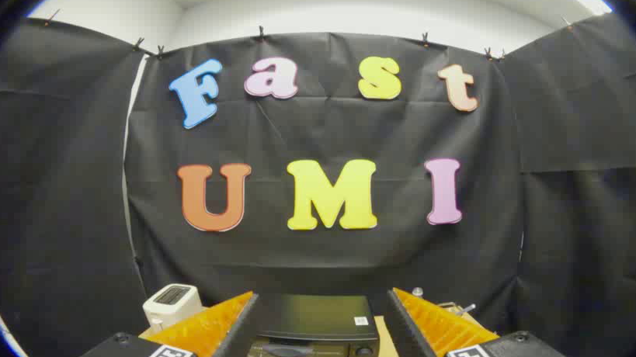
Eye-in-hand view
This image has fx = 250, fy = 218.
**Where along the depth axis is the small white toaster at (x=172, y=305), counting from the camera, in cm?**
Roughly 54.6 centimetres from the viewpoint.

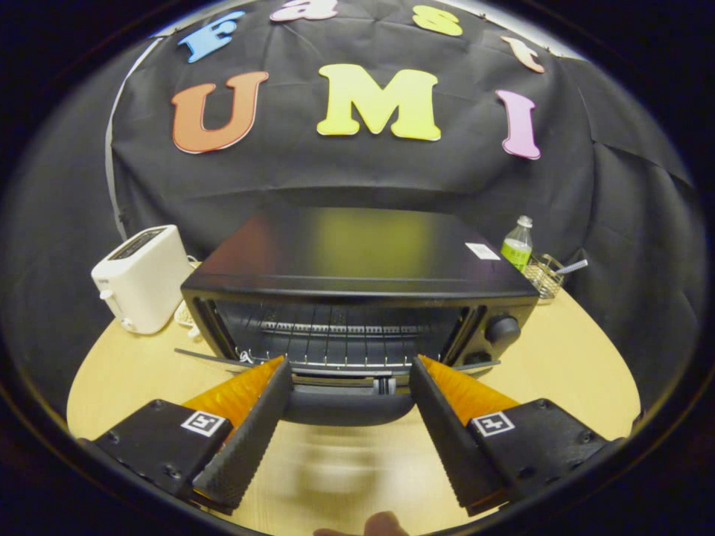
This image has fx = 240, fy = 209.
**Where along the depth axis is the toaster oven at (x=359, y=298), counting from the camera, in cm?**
Roughly 17.2 centimetres from the viewpoint.

